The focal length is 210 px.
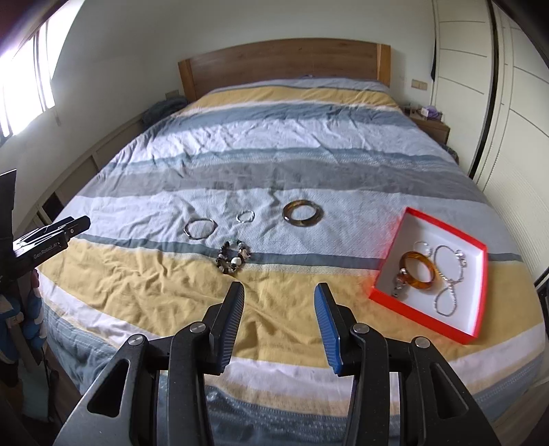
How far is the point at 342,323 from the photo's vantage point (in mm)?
82

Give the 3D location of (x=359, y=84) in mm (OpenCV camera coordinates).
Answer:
(580, -1080, 1170)

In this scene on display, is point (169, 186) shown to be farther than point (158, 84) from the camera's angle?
No

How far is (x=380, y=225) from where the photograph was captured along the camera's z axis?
1.271ft

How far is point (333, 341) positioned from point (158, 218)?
517 mm

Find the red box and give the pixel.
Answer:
(388, 292)

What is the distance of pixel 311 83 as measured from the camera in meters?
1.224

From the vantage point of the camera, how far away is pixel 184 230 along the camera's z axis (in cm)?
42.8

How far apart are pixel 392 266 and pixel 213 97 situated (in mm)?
1585

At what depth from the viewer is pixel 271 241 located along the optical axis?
0.393 meters

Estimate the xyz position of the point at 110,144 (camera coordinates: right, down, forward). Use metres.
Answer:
(-1.442, -0.763, 1.255)

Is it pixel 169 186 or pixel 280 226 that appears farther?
pixel 169 186

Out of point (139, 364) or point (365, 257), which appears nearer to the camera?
point (139, 364)

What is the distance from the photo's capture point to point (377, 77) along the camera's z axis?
125.7 centimetres

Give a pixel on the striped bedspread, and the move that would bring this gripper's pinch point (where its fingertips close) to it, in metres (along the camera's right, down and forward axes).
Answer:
(137,292), offset (-0.271, 0.074, 0.197)

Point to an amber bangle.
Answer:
[419, 266]

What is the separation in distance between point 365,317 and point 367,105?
1.294 meters

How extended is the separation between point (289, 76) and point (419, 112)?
118.6 centimetres

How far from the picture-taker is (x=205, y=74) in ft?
4.657

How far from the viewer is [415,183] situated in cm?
47.3
